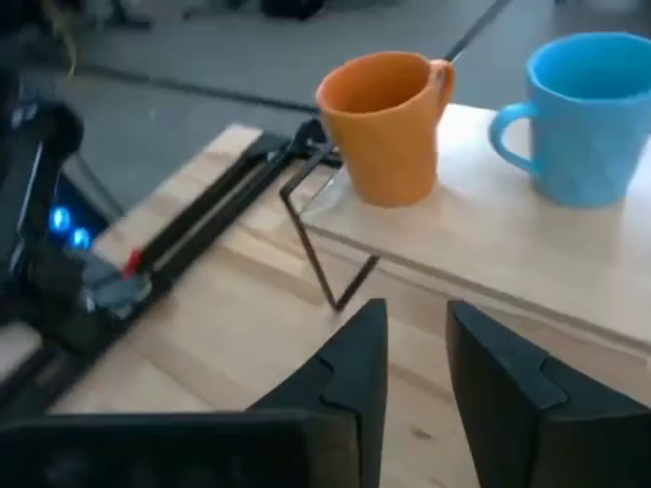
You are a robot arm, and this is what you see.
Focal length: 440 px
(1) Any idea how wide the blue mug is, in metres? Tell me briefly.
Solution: Close to 0.083 m.
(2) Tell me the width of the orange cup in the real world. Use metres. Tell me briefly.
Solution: 0.086 m, roughly.
